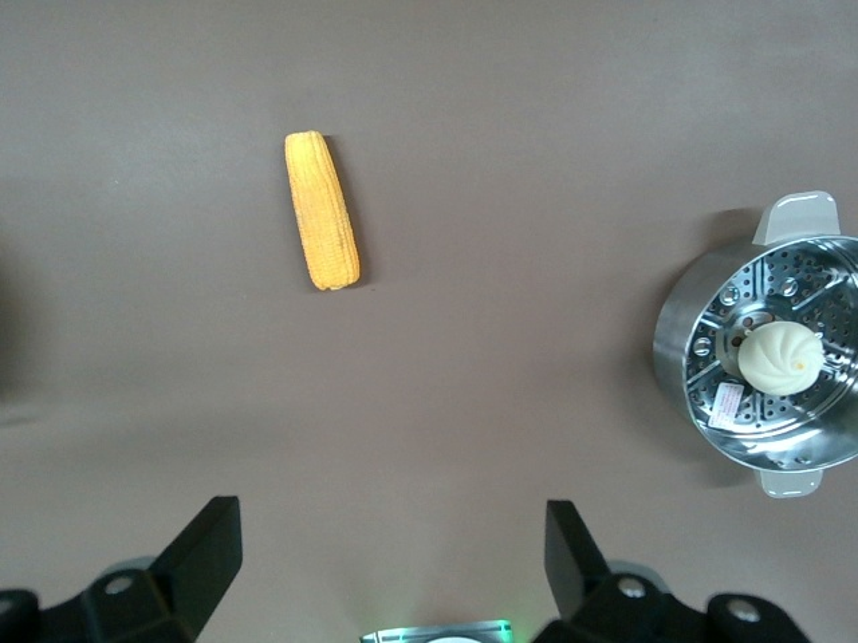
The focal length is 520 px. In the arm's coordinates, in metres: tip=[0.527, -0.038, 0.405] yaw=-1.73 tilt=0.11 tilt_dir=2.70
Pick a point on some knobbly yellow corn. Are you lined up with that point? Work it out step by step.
Knobbly yellow corn: at (326, 233)
Spot straight below the gripper: (430, 295)
Offset right in the image: about -0.098 m
Offset up in the image: about 0.069 m
Image right, in the arm's axes = (cos(yaw), sin(yaw)) = (cos(-1.73), sin(-1.73)) = (-0.159, -0.987)
Image up, in the arm's axes = (-sin(yaw), cos(yaw)) = (0.987, -0.159)
Move = offset right * image right + offset up * image up = -0.098 * (-0.159, -0.987) + 0.069 * (0.987, -0.159) = (0.084, 0.086) m
New position = tip + move = (0.527, -0.038) + (0.084, 0.086) = (0.611, 0.048) m
Length of the move = sqrt(0.084^2 + 0.086^2) = 0.120 m
Lined up (within 0.02 m)? 0.120 >= 0.02, so no
